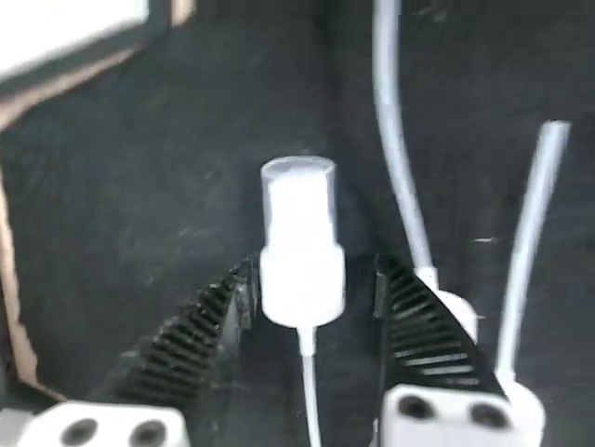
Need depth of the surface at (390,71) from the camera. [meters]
Around 0.111 m.

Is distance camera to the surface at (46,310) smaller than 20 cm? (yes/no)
Yes.

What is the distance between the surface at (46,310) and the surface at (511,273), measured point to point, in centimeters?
Around 15.5 cm.

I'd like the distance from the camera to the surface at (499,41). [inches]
Around 4.2 in.

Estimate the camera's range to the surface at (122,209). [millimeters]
Around 128 mm.

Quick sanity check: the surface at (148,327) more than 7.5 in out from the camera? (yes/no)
No.

